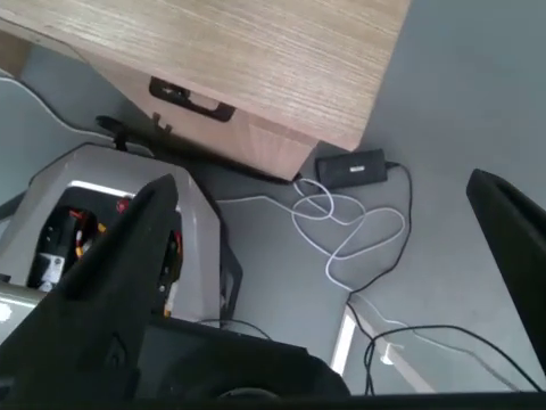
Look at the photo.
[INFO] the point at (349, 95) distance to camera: 386 millimeters
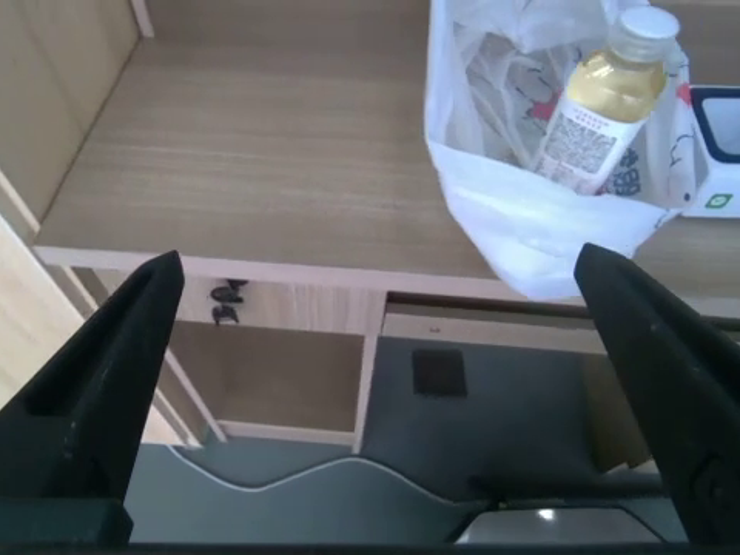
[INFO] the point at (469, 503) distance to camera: 1019 millimeters
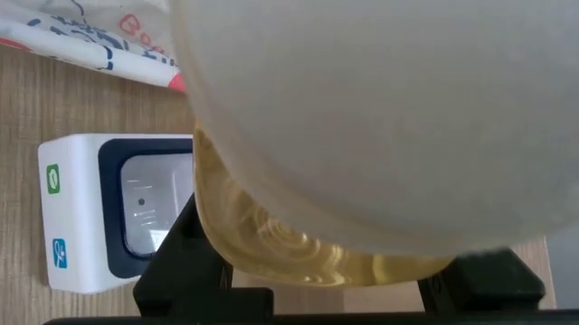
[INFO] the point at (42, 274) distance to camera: 190 millimeters
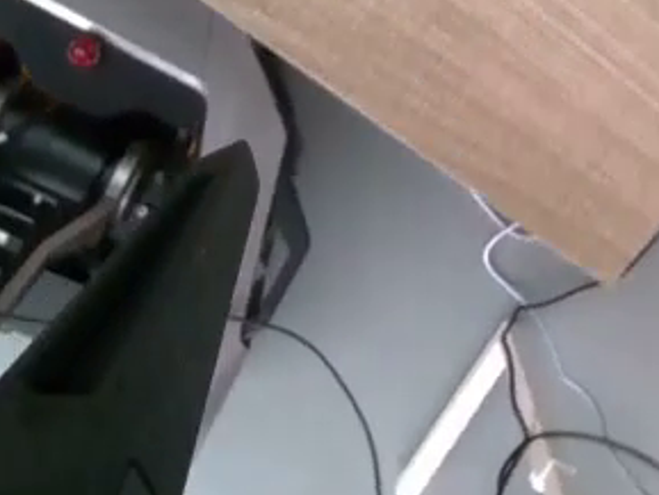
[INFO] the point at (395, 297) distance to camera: 1137 millimeters
